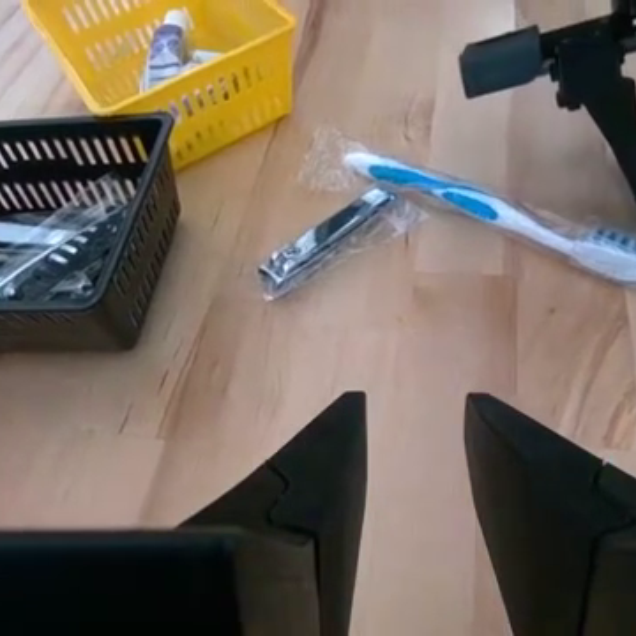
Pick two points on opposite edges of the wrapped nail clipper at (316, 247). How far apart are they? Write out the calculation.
Physical span ≈ 8.1 cm
Edge pixels: (261, 276), (404, 203)
Span in the image = √((404 - 261)² + (276 - 203)²) = 161 px
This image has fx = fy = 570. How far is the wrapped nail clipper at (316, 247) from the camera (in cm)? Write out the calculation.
Distance from the camera = focal length × physical span / span in the image = 570 × 8.1 / 161 = 28.7 cm
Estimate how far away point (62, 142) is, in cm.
27.2
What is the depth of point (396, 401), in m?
0.227
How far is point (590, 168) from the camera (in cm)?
28.9
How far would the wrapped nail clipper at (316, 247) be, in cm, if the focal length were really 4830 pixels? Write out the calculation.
Distance from the camera = focal length × physical span / span in the image = 4830 × 8.1 / 161 = 243.0 cm
